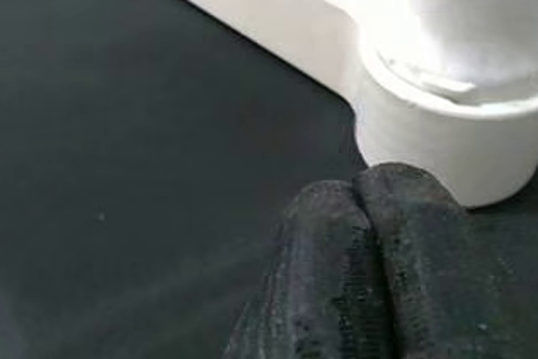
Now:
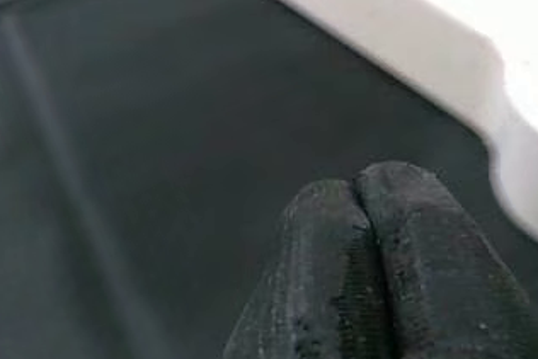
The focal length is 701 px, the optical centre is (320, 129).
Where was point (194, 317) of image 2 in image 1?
[44, 295]
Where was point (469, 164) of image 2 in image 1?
[330, 133]
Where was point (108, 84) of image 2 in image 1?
out of view
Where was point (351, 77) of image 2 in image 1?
[220, 56]
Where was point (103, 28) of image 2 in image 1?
out of view
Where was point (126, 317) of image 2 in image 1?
out of view
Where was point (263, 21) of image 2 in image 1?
[133, 5]
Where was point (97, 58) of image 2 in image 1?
out of view
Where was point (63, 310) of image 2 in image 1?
out of view
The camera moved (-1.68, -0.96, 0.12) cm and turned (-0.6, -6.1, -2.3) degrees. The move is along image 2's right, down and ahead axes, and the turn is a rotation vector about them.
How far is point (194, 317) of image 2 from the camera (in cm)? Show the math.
In image 1: (44, 295)
Lens distortion: small
Corrected for the turn = (44, 295) rotated by (0.6, 6.1, 2.3) degrees = (122, 272)
Parallax in x = 122 - 194 = -72 px
Pixels from centre = 122 - 320 = -198 px
Depth = (focal length * move right - pixels from centre * move ahead) / parallax = (701 * (-1.68) - (-198) * 0.12) / (-72) = (-1177.68 - (-23.76)) / (-72) = -1153.92 / (-72) = 16.0 cm
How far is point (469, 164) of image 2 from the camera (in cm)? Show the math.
In image 1: (330, 133)
Lens distortion: small
Corrected for the turn = (330, 133) rotated by (0.6, 6.1, 2.3) degrees = (405, 128)
Parallax in x = 405 - 469 = -64 px
Pixels from centre = 405 - 320 = 85 px
Depth = (focal length * move right - pixels from centre * move ahead) / parallax = (701 * (-1.68) - 85 * 0.12) / (-64) = (-1177.68 - 10.2) / (-64) = -1187.88 / (-64) = 18.6 cm
